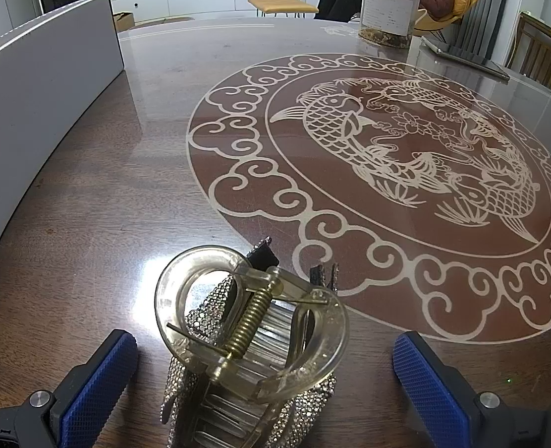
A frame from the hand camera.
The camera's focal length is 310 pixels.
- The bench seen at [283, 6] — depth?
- Maybe 1.410 m.
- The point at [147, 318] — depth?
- Maybe 0.116 m.
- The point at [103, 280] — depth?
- Maybe 0.127 m.
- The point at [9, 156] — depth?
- Maybe 0.142 m.
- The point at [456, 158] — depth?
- Maybe 0.198 m.
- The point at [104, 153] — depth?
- Maybe 0.188 m.
